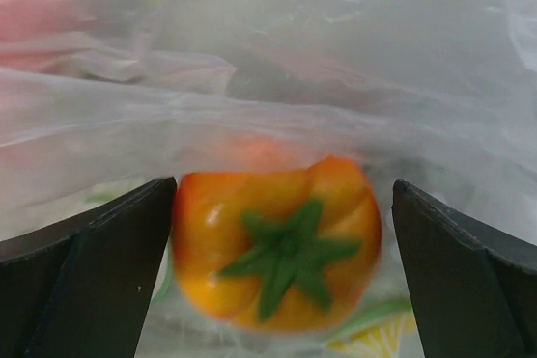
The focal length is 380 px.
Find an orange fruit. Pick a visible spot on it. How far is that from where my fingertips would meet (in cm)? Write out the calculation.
Where the fingertips would meet: pixel (282, 187), depth ≈ 14.9 cm
Orange fruit: pixel (280, 246), depth ≈ 12.7 cm
Forward = object depth - fingertip depth = 12.7 - 14.9 = -2.2 cm
Right of the fingertips ≈ 0.0 cm
Down from the fingertips ≈ 1.7 cm
Straight-line distance = √(forward² + right² + down²) = √((-2.2)² + 0.0² + 1.7²) = 2.8 cm
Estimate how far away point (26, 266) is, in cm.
6.9
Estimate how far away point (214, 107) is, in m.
0.174
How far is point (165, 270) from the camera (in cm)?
18.5
